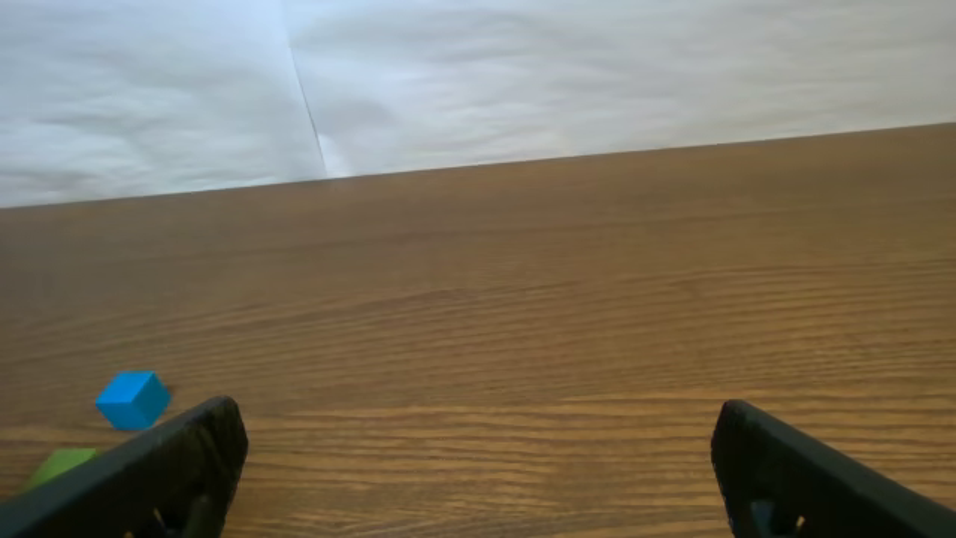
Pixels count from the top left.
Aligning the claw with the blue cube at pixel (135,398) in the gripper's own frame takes 22.3 cm left and 14.5 cm down.
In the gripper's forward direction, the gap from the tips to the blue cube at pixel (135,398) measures 16.1 cm.
